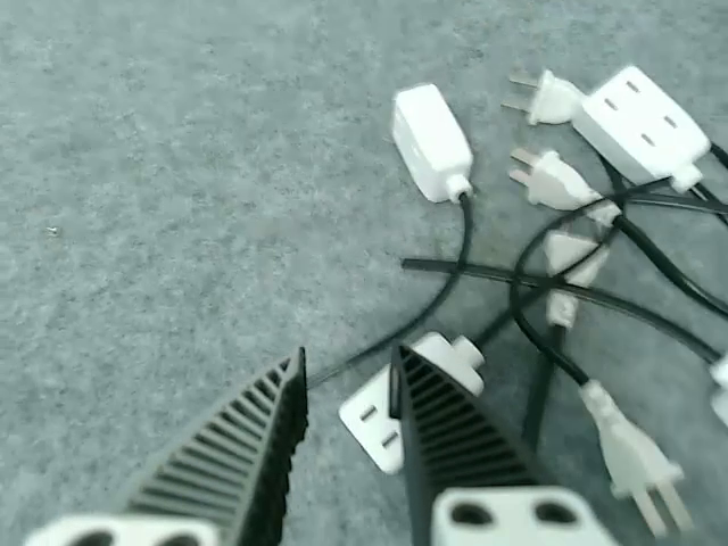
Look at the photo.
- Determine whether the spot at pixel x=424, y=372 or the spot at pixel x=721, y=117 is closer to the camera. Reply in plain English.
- Looks like the spot at pixel x=424, y=372.
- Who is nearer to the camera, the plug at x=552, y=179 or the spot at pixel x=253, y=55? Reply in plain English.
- The plug at x=552, y=179 is closer.
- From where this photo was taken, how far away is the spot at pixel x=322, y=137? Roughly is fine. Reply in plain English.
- It's roughly 212 mm from the lens.
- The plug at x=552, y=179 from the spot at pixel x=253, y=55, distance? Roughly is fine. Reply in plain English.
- They're about 132 mm apart.
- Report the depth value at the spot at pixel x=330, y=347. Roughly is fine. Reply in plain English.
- Looks like 194 mm.
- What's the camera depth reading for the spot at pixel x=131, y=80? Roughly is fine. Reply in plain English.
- Maybe 220 mm.
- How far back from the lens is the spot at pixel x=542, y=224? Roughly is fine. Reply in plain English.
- It's roughly 198 mm from the lens.
